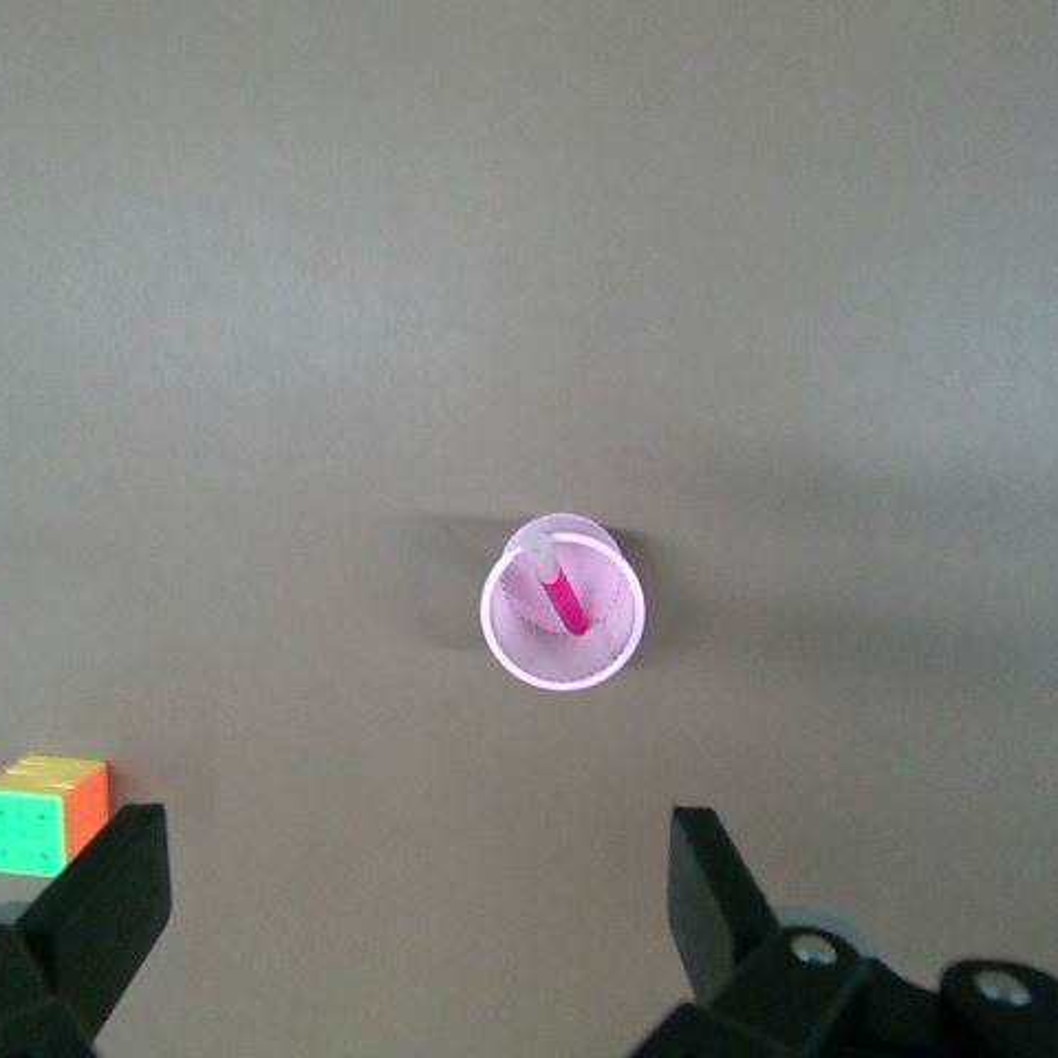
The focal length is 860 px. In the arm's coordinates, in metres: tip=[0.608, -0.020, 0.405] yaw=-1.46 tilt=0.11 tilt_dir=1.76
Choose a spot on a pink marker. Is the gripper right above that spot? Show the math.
Pink marker: pixel (538, 552)
Going straight down, the gripper lands at: (527, 573)
Error right in the picture ≈ 0.011 m
Error up in the picture ≈ 0.025 m
Picture right, in the arm's axes = (cos(yaw), sin(yaw)) = (cos(-1.46), sin(-1.46)) = (0.111, -0.994)
Picture up, in the arm's axes = (-sin(yaw), cos(yaw)) = (0.994, 0.111)
Move = error right * picture right + error up * picture up = 0.011 * (0.111, -0.994) + 0.025 * (0.994, 0.111) = (0.026, -0.008) m
Target = tip + move = (0.608, -0.020) + (0.026, -0.008) = (0.634, -0.028) m
Length of the move = sqrt(0.026^2 + (-0.008)^2) = 0.027 m
Lined up (within 0.02 m)? 0.027 >= 0.02, so no
